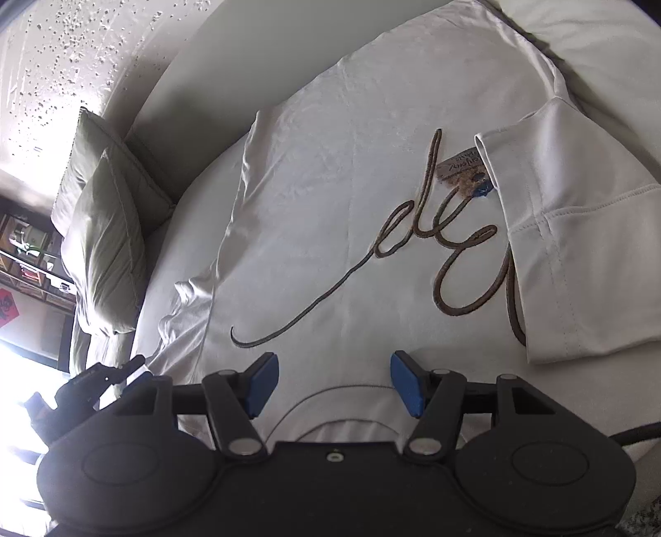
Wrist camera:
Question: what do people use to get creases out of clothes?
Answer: An iron or a steamer

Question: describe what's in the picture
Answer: A black gripper with blue-tipped fingers is over a pale garment with a looping brown cord-like design, spread on a light-coloured sofa.

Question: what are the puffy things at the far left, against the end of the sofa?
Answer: They're light grey cushions.

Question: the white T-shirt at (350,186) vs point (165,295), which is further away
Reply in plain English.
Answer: That's point (165,295).

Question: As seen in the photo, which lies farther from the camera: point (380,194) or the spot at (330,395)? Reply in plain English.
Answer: The more distant is point (380,194).

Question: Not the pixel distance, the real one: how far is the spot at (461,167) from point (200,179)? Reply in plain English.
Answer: About 60.0 cm, straight-line.

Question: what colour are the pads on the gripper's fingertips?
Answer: Dark blue

